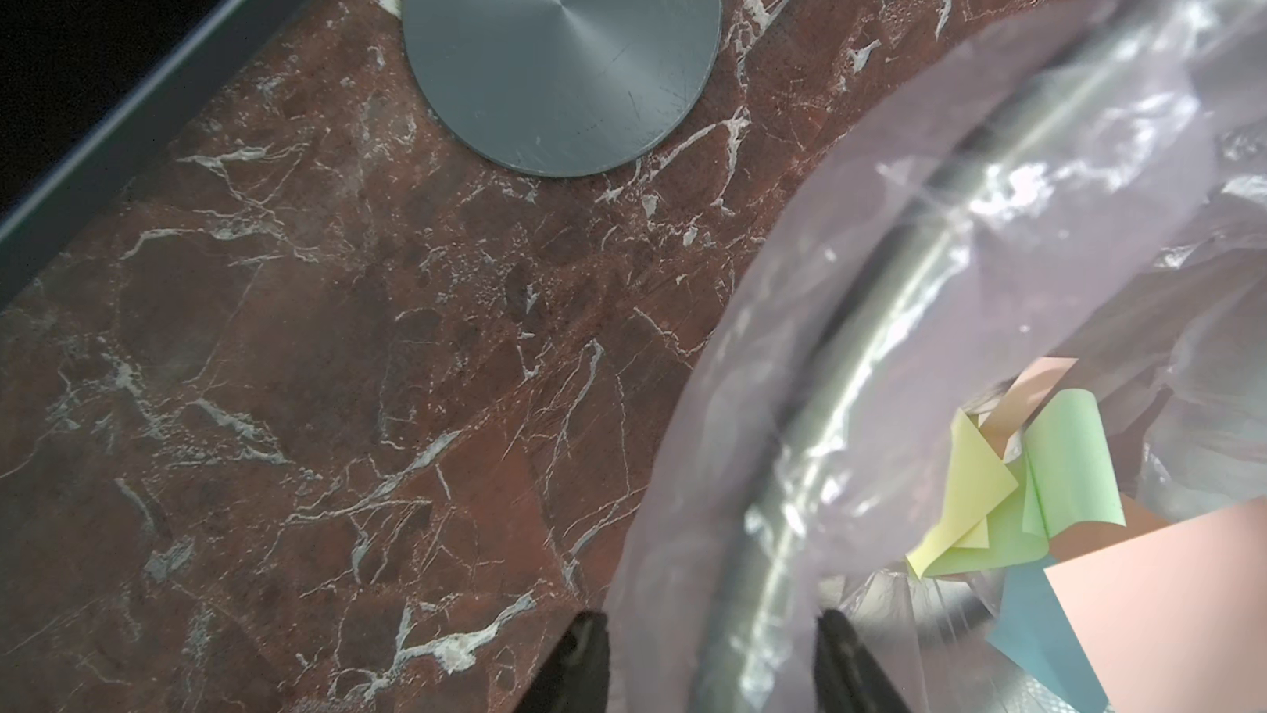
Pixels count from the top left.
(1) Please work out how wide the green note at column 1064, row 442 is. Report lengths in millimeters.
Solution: 33 mm
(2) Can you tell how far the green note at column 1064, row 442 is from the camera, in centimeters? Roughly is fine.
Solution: 22 cm
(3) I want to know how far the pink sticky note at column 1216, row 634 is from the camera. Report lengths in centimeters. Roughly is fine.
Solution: 17 cm
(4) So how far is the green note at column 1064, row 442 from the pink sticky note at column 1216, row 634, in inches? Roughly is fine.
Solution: 3 in
